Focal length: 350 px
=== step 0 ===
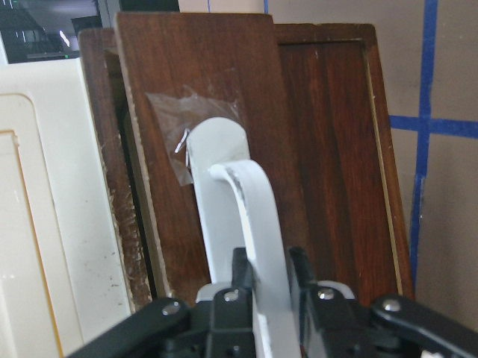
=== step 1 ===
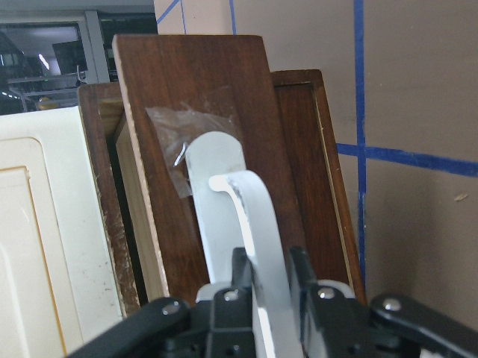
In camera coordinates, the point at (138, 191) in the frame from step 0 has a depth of 8.1 inches.
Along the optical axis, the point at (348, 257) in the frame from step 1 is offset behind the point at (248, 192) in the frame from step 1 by 7.0 inches.
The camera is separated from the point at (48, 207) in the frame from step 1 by 9.4 inches.
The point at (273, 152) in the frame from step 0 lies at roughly 7.4 inches from the camera.
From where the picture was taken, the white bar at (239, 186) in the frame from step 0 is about 5.6 inches away.
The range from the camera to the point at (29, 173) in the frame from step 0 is 7.6 inches.
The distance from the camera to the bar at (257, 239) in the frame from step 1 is 5.5 inches.
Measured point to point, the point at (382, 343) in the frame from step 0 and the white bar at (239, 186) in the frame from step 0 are 3.1 inches apart.
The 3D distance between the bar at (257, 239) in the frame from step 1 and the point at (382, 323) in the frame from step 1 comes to 2.1 inches.
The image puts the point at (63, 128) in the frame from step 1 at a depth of 9.6 inches.
